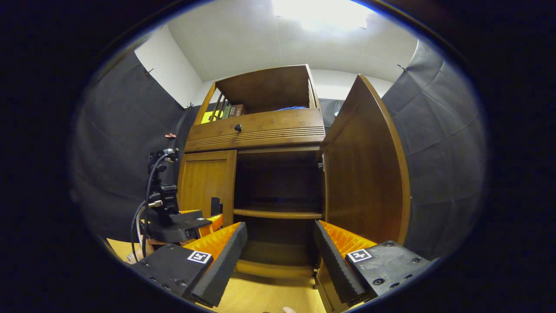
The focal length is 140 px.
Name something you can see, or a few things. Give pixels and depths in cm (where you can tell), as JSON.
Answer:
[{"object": "shelf", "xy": [278, 213], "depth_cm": 39.9}, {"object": "worktop", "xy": [264, 297]}]

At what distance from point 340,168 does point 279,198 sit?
0.552m

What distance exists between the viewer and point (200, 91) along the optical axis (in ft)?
6.092

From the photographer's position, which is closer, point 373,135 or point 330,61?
point 373,135

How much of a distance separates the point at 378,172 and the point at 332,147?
0.172 meters

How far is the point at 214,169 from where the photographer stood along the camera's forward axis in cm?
44.7

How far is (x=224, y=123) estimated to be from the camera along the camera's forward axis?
1.657ft

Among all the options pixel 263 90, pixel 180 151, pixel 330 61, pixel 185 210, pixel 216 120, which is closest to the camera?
pixel 185 210

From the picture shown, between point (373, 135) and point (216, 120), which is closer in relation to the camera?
point (373, 135)

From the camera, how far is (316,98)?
47.1 centimetres

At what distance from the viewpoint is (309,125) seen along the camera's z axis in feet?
1.387

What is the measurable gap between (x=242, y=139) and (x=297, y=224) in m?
0.565

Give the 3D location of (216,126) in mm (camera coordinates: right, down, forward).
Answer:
(-255, -154, 510)

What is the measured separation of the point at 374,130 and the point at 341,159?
4.70 inches

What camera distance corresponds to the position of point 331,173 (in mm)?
296

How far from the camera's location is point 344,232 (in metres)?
0.100

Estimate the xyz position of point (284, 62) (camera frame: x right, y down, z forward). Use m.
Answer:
(0.084, -1.764, 1.716)

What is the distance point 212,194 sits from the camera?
418 mm
